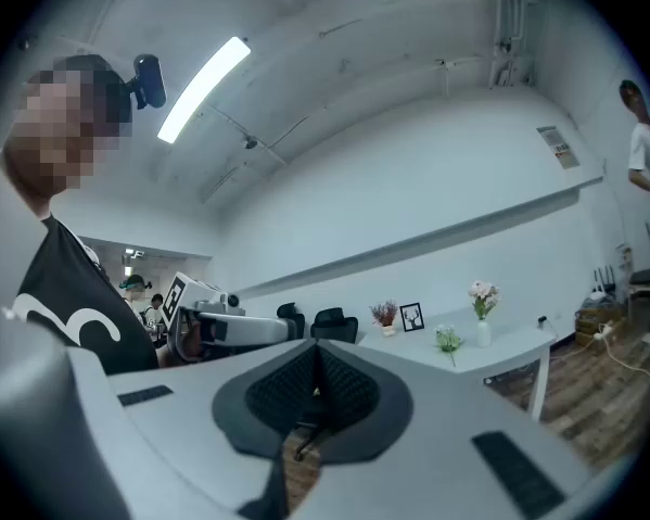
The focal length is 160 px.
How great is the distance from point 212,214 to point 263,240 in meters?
1.350

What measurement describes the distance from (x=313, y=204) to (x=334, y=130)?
1005 mm

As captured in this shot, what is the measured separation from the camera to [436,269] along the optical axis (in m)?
1.312

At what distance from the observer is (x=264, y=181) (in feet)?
7.484

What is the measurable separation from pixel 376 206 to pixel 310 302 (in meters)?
1.249

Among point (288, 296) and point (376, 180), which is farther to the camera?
point (288, 296)

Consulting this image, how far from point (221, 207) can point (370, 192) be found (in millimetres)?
2622

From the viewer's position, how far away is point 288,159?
202.8 centimetres

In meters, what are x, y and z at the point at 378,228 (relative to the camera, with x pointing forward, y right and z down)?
(1.456, 0.489, -0.290)

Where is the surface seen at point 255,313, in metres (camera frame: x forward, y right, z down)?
(2.259, -1.032, 0.793)

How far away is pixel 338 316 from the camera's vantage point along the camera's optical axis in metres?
1.486

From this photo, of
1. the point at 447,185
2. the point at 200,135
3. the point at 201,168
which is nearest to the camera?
the point at 447,185

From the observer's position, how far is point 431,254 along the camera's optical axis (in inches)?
53.09

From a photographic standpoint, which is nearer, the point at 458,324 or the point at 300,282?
the point at 458,324

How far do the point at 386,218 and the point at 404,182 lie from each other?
0.393m

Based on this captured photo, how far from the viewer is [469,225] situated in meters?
1.204

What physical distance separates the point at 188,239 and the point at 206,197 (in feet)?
2.586

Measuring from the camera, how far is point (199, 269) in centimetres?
263.8

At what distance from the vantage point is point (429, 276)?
4.387ft

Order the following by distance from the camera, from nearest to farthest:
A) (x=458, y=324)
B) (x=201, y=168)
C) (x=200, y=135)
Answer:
(x=458, y=324) < (x=200, y=135) < (x=201, y=168)

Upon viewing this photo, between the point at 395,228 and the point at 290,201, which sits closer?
the point at 395,228

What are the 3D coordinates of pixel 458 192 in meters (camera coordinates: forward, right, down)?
(1.146, 1.160, -0.586)

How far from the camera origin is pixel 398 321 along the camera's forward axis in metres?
1.357
